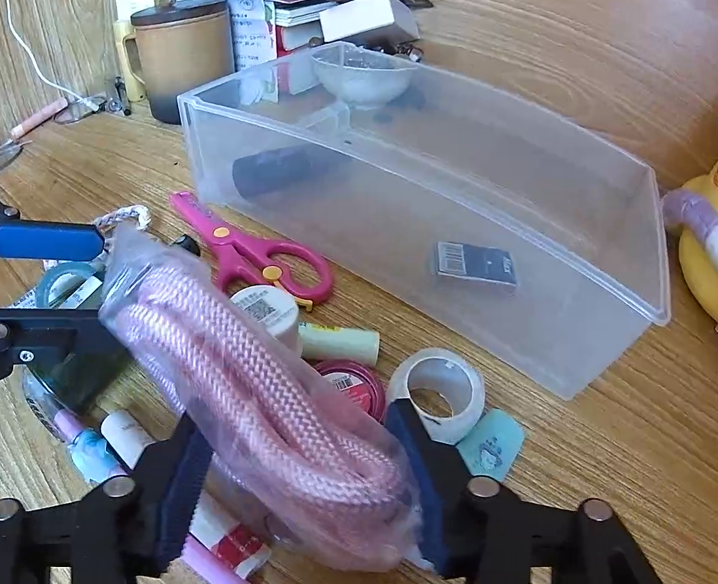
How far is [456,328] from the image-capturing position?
19.6 cm

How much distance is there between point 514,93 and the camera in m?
0.346

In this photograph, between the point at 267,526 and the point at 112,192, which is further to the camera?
the point at 112,192

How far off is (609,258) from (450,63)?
0.250 m

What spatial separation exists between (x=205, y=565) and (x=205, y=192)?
0.710 ft

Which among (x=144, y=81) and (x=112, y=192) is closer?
(x=112, y=192)

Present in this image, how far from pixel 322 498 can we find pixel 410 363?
80 millimetres

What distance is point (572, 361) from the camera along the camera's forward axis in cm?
16.1

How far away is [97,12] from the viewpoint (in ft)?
1.104

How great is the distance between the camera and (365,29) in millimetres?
309

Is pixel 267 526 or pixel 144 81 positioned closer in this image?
pixel 267 526

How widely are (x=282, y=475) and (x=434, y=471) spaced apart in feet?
0.119

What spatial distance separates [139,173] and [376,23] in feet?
0.792

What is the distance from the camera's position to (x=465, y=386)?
157mm

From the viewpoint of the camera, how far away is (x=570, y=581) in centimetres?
5.4

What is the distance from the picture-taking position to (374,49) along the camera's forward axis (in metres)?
0.332

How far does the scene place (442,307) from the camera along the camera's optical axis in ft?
0.635

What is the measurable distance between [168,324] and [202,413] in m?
0.026

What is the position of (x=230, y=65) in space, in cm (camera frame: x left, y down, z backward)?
(11.2, -21.5, -32.2)

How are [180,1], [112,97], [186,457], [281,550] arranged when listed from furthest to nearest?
1. [112,97]
2. [180,1]
3. [281,550]
4. [186,457]

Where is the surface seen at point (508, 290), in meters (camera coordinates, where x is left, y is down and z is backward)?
(-0.063, -0.001, -0.161)

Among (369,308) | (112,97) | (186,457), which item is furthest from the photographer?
(112,97)

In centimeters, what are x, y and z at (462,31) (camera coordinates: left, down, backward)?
(-11.2, -25.6, -33.2)
